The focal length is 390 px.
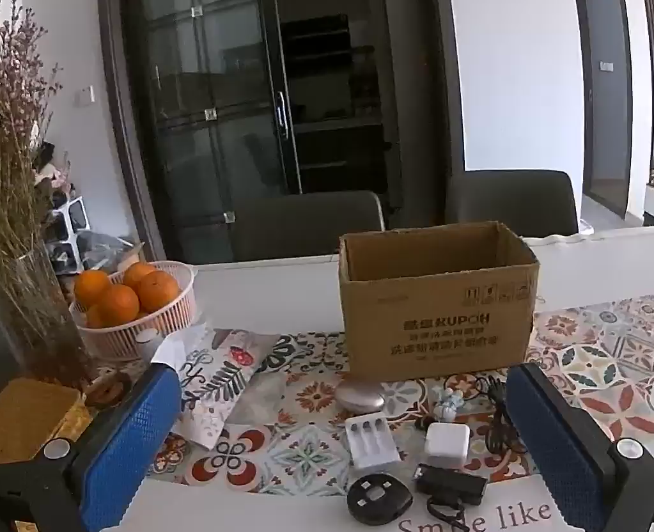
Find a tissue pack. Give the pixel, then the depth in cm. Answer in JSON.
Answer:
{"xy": [213, 389], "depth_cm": 44.7}

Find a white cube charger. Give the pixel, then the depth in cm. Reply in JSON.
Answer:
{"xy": [448, 440], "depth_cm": 35.7}

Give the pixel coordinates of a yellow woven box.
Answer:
[15, 428]

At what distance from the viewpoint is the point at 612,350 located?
44.8cm

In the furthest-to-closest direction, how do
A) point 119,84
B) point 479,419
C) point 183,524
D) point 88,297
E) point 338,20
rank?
1. point 338,20
2. point 119,84
3. point 88,297
4. point 479,419
5. point 183,524

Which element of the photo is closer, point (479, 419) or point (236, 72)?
point (479, 419)

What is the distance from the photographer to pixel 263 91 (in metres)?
1.608

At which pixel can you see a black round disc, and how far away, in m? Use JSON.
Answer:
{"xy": [380, 499], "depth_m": 0.311}

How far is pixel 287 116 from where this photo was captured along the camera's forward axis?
1650mm

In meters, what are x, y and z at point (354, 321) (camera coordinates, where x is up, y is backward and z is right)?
(-0.064, -0.447, 0.031)

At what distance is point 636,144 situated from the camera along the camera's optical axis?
2.239 metres

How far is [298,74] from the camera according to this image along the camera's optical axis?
2669 millimetres

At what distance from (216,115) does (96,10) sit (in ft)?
2.848

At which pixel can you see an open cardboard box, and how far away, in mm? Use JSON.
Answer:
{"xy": [435, 306], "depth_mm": 429}

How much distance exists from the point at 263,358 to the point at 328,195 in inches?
19.09

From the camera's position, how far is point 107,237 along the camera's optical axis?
1.728m

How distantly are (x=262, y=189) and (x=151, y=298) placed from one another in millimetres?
1291

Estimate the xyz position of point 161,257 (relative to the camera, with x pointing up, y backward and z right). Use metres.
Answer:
(0.041, -1.954, -0.877)

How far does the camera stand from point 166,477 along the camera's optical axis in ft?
1.245

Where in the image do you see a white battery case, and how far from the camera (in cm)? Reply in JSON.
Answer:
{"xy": [371, 442], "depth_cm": 39.9}

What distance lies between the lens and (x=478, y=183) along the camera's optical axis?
0.989 meters

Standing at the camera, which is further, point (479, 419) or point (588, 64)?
point (588, 64)

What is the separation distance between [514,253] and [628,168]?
3.017 meters
